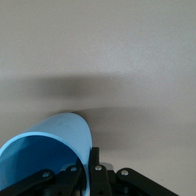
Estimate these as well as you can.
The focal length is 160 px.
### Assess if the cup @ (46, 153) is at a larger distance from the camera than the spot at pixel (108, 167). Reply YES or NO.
NO

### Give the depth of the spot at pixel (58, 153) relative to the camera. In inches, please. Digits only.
8.0

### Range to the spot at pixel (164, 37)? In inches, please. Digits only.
8.3

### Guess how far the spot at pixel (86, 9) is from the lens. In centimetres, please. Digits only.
20.8

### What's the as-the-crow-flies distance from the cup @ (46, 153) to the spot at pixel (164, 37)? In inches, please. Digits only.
8.3

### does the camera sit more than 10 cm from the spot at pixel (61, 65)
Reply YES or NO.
YES

